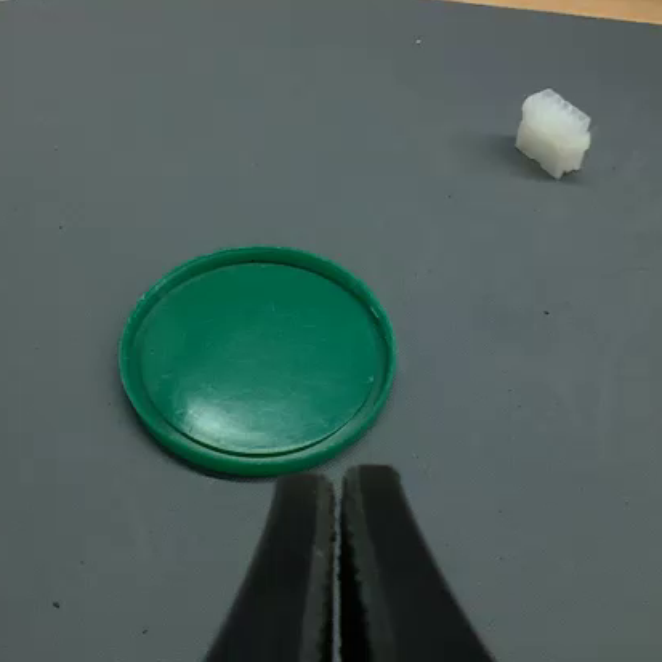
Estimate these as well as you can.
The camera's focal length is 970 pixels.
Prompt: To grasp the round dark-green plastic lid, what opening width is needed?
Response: 8.6 centimeters.

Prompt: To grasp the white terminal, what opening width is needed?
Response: 3.0 centimeters.

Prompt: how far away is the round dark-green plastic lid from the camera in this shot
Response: 31.2 centimeters.

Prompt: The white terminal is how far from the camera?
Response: 37.1 centimeters.

